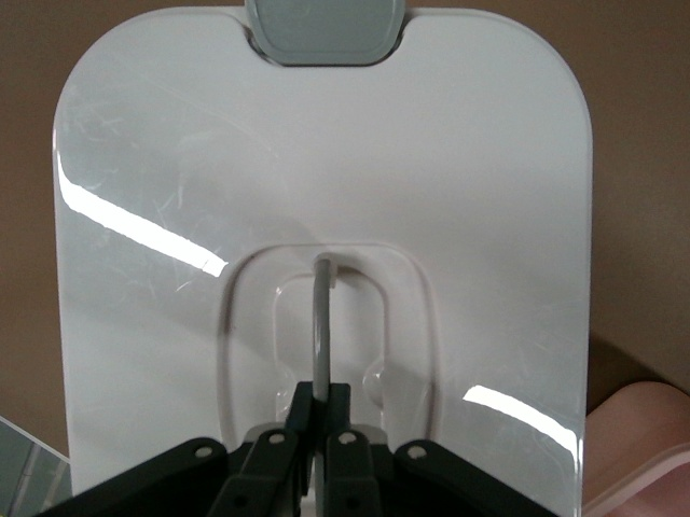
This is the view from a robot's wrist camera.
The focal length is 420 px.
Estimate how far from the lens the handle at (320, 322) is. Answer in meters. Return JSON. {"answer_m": 0.160}
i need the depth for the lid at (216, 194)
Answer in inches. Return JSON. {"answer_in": 6.8}
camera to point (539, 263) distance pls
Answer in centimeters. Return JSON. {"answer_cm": 17.4}
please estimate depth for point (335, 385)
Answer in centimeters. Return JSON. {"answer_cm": 15.6}
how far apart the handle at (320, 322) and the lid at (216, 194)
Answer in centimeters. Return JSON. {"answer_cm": 6.8}
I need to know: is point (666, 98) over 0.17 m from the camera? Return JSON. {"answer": true}
